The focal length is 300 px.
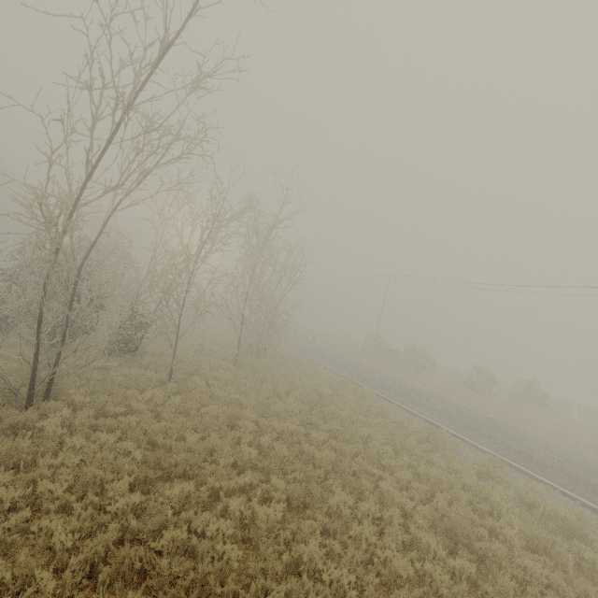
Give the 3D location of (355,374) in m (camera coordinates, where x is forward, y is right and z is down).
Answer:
(25.36, 4.79, 6.38)

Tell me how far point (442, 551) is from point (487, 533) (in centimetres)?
245

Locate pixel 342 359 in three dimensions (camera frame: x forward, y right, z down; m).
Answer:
(32.59, 4.74, 6.57)

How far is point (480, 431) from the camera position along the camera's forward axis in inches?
630

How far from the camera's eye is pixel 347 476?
26.8 ft

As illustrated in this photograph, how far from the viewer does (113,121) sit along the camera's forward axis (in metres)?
7.71

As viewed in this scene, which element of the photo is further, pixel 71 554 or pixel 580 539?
pixel 580 539

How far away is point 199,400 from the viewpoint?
39.9 ft

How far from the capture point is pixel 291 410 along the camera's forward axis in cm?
1372

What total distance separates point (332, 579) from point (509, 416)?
21.6m

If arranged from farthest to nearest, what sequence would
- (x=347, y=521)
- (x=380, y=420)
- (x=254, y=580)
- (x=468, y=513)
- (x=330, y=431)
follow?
(x=380, y=420), (x=330, y=431), (x=468, y=513), (x=347, y=521), (x=254, y=580)

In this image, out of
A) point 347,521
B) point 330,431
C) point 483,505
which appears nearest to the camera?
point 347,521

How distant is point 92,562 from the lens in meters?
4.77

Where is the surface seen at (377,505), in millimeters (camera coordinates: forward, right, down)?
(7297, 1904, 5051)

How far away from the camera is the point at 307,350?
3372cm

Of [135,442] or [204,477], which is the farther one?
[135,442]

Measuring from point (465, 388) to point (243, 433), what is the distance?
87.9 feet

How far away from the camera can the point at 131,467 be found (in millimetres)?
7176

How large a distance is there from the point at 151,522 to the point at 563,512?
11.1m

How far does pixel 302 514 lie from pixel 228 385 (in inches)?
346

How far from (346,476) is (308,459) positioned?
5.13 feet

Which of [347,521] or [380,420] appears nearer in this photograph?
[347,521]
